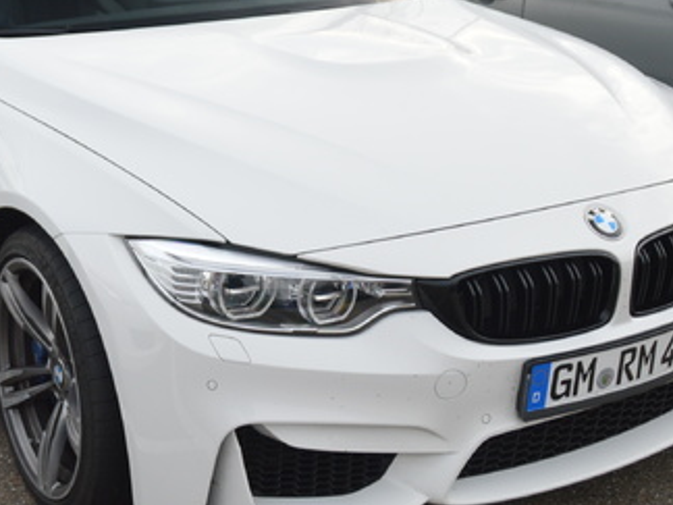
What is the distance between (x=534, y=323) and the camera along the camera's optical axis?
2.72 meters

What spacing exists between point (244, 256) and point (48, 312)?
62 cm

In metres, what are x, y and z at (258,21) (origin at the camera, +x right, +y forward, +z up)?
(-0.23, 3.75, 0.68)

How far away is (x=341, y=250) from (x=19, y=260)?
2.73ft

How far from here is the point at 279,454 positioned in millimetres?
2698

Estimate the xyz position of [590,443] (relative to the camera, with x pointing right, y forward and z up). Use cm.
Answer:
(57, 298, -43)

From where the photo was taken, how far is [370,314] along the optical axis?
2.62 meters

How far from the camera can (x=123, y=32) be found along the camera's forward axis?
11.8ft

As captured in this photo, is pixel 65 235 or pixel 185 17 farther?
pixel 185 17

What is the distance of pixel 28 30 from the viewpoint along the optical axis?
11.6 feet

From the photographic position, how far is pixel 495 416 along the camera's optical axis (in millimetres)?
2687

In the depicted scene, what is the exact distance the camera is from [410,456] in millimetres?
2705

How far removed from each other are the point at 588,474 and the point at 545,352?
35cm

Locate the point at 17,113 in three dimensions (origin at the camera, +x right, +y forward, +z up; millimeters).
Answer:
(-787, 3133, 343)

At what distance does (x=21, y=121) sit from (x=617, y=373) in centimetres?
150

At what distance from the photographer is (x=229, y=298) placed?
2610 mm

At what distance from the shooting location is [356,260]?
2.61m

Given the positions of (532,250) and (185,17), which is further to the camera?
(185,17)

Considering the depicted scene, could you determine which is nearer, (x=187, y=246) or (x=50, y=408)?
(x=187, y=246)

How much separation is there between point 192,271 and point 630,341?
3.11 ft

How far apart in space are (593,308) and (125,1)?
1740mm
